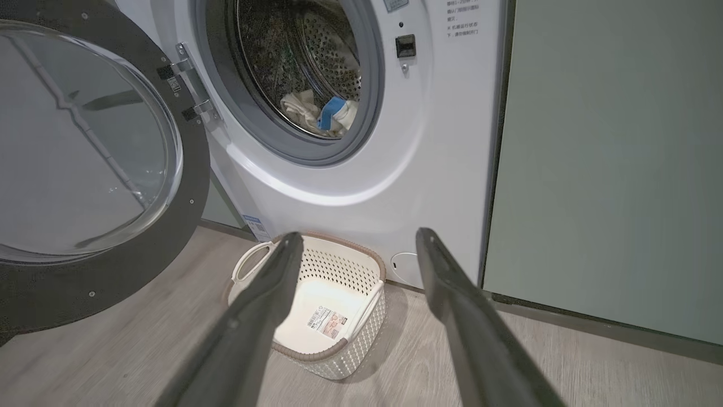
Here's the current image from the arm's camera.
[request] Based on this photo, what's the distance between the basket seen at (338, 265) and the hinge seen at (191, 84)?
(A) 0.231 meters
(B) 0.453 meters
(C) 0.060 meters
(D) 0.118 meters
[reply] (B) 0.453 meters
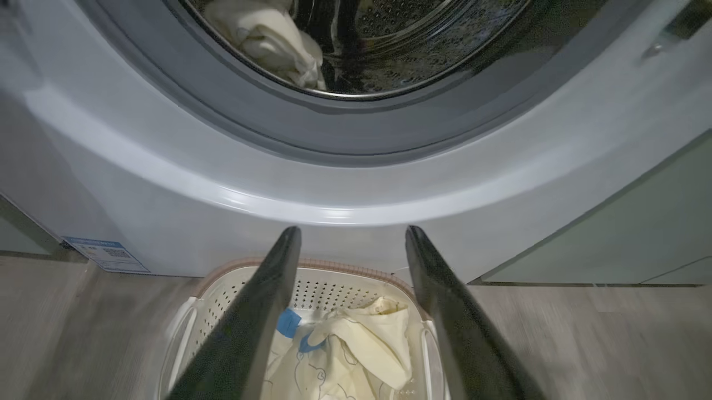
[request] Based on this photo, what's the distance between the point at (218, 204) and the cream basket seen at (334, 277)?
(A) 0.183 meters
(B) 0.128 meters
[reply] (A) 0.183 meters
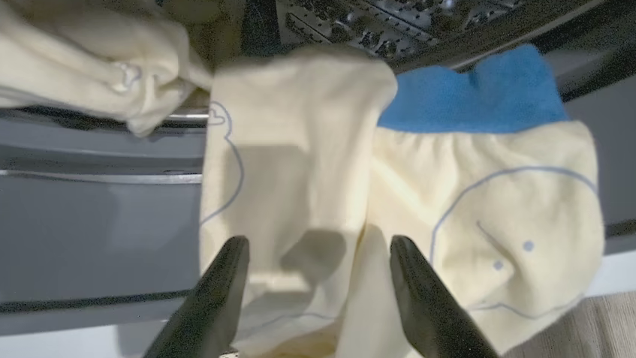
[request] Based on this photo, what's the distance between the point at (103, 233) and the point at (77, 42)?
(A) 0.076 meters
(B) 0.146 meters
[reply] (A) 0.076 meters
